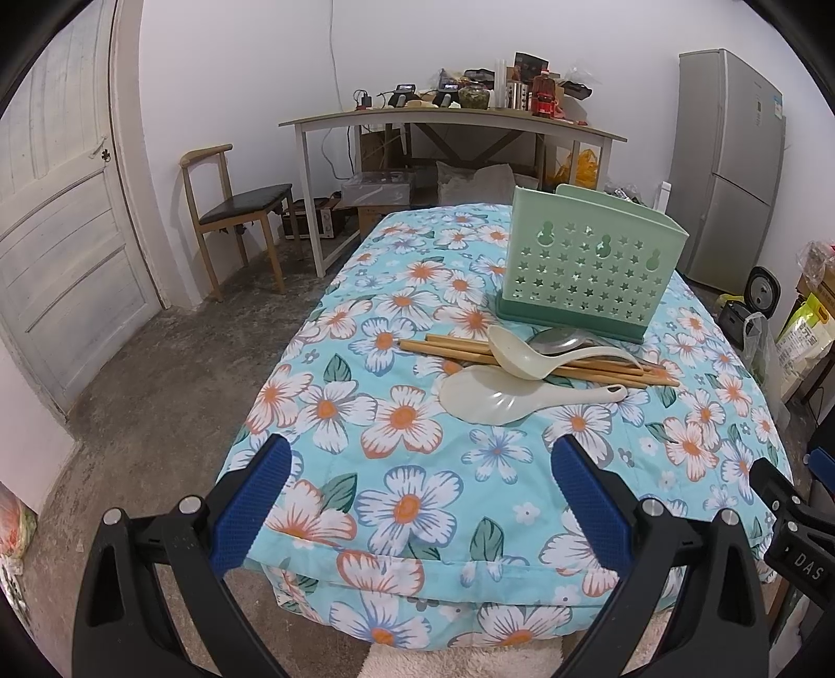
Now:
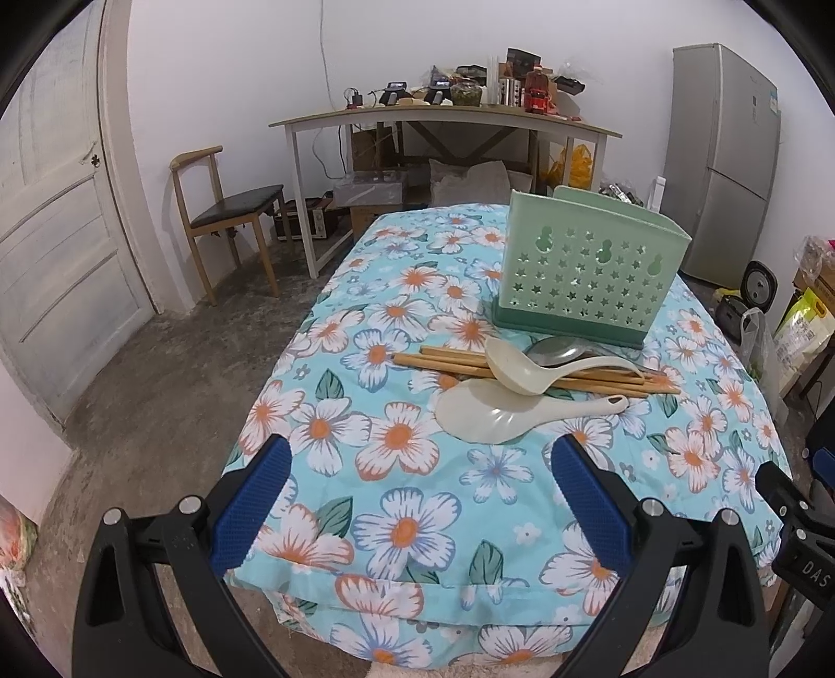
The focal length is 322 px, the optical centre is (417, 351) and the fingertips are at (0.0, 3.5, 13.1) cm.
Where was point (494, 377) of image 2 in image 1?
[497, 363]
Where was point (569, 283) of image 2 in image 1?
[570, 277]
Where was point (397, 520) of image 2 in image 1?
[400, 497]
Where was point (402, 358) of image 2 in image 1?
[408, 344]
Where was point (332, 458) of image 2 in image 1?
[338, 436]
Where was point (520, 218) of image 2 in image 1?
[522, 212]
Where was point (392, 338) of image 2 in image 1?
[399, 326]
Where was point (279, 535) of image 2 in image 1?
[283, 511]
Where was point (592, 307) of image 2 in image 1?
[592, 301]
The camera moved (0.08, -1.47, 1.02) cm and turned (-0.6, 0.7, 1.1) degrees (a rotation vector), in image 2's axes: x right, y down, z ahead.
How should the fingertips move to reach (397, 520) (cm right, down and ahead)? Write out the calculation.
Match in image 1: (400, 497)
Lens distortion: too large to triangulate
Depth by eye: about 18.4 cm
Right of the camera: about -1.2 cm
Down from the camera: about 10.8 cm
From the fingertips = (right, down, depth) - fingertips = (-1.2, 10.8, 18.4) - (0.0, 3.5, 13.1) = (-1.2, 7.3, 5.3) cm
If I closed now, would that point be between the fingertips? no
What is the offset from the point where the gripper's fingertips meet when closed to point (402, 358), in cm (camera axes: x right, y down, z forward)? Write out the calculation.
Match in image 1: (408, 344)
Lens distortion: small
Without the rotation = (408, 344) rotated by (0.6, -0.7, -1.1) degrees = (404, 341)
Disparity in y = 341 - 358 = -17 px
Pixels from centre = 341 - 351 = -10 px
Depth = (focal length * move down - pixels from centre * move ahead) / disparity = (322 * (-1.47) - (-10) * 1.02) / (-17) = (-473.34 - (-10.2)) / (-17) = -463.14 / (-17) = 27.2 cm
Right of the camera = (x - centre x) * depth / focal length = (402 - 417) * 27.2 / 322 = -1.3 cm
Down from the camera = (y - centre y) * depth / focal length = (358 - 351) * 27.2 / 322 = 0.6 cm
From the fingertips = (right, down, depth) - fingertips = (-1.3, 0.6, 27.2) - (0.0, 3.5, 13.1) = (-1.3, -2.9, 14.1) cm
If I closed now, would that point be between the fingertips? no
